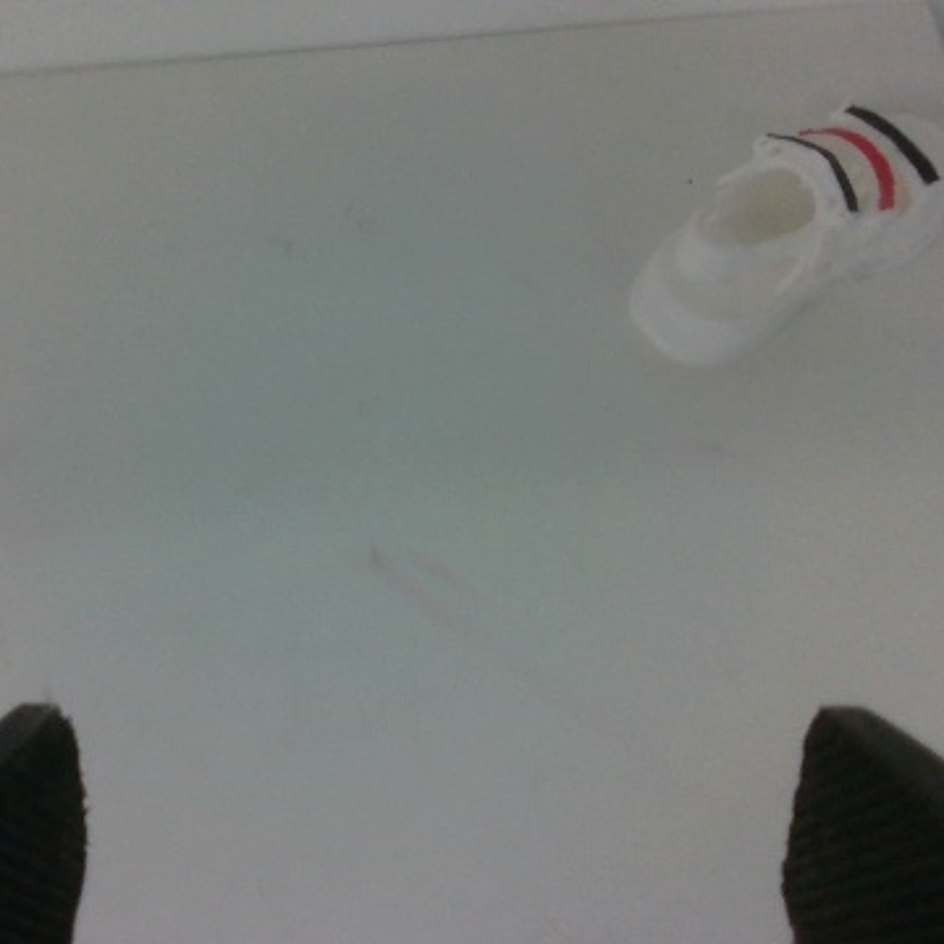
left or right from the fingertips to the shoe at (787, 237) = right
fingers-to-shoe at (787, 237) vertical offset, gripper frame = up 1.0 cm
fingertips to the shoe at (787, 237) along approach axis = 30.5 cm
